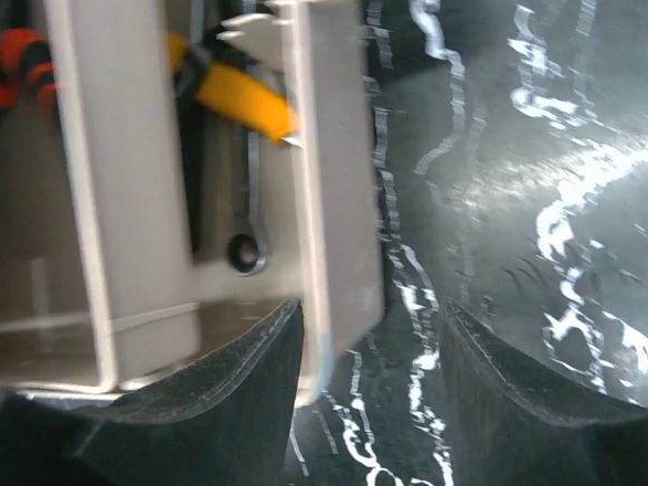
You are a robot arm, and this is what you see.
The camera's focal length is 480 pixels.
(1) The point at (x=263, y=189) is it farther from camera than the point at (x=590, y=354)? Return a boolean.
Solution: true
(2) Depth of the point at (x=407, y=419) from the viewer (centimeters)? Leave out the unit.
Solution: 29.3
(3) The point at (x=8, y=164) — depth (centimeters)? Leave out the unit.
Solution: 34.8
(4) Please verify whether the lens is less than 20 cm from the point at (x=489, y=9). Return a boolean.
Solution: false
